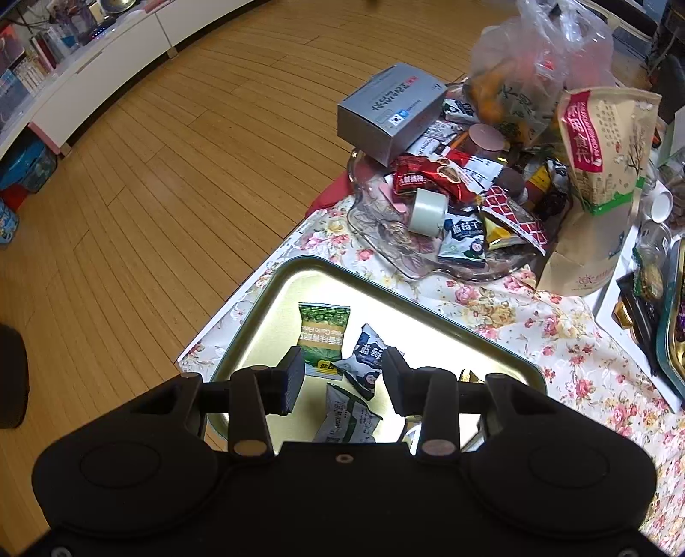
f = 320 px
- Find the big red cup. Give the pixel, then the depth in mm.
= No big red cup in this image.
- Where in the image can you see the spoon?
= Not in frame.
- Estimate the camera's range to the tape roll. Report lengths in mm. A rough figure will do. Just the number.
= 293
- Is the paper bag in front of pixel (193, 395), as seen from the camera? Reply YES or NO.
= NO.
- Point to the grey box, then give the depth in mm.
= (390, 112), 296 mm
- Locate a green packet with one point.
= (323, 330)
